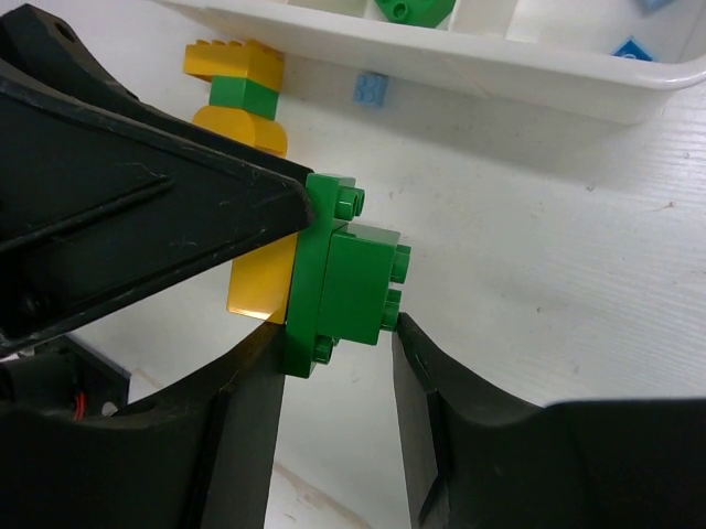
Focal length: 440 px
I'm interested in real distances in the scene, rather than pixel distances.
(1) The point at (225,54) from the point at (102,379), distance? No need to be exact.
Solution: 0.32 m
(2) is the point at (102,379) closer than 0.2 m to the camera
Return a boolean.
Solution: False
(3) the depth at the point at (677,247)? No need to be exact.
Solution: 0.19 m
(4) I'm trying to tell which is farther from the camera, the point at (293,252) or the point at (225,54).
Solution: The point at (225,54)
(5) The point at (548,117) — depth? No need to be exact.
Solution: 0.21 m
(6) Is it the point at (538,220) or the point at (406,185) that's closer to the camera?
Solution: The point at (538,220)
